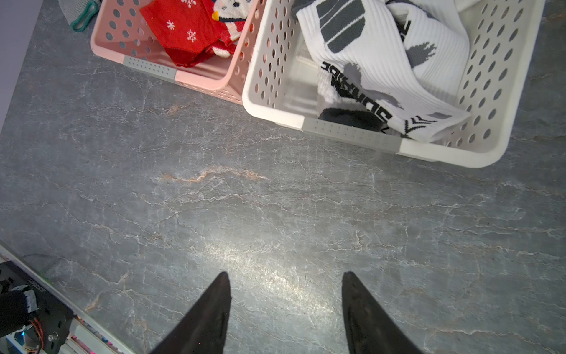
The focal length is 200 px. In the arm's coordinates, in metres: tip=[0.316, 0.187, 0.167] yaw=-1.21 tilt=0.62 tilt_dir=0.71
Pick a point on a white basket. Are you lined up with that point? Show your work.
White basket: at (500, 22)
Spot straight below the gripper: (314, 230)
Error right in the picture ≈ 0.168 m
Error up in the picture ≈ 0.181 m
Picture right, in the arm's axes = (cos(yaw), sin(yaw)) = (cos(-1.21), sin(-1.21)) = (0.353, -0.936)
Picture up, in the arm's axes = (-sin(yaw), cos(yaw)) = (0.936, 0.353)
Move = error right × picture right + error up × picture up = 0.168 × (0.353, -0.936) + 0.181 × (0.936, 0.353) = (0.229, -0.093) m
Target = tip + move = (0.316, 0.187) + (0.229, -0.093) = (0.545, 0.094) m
Distance to move = √(0.229² + (-0.093)²) = 0.247 m
Lined up (within 0.02 m)? 0.247 ≥ 0.02, so no
